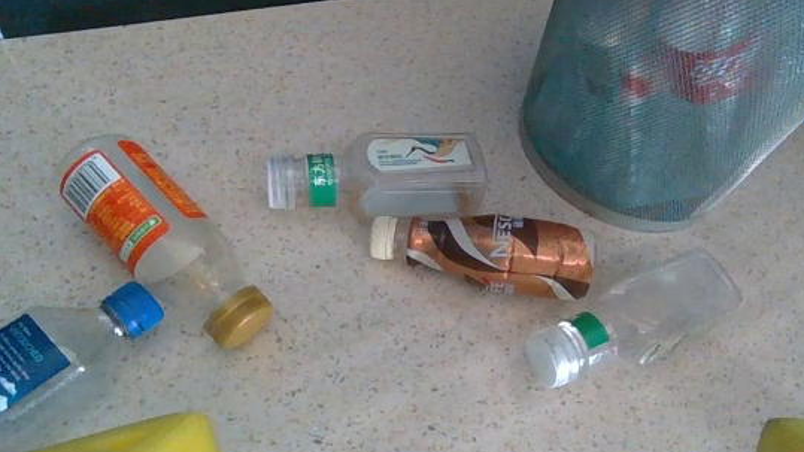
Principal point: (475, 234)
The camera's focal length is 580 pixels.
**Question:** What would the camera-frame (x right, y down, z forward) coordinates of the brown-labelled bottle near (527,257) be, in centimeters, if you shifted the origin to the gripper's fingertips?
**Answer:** [3.5, -1.8, 31.8]

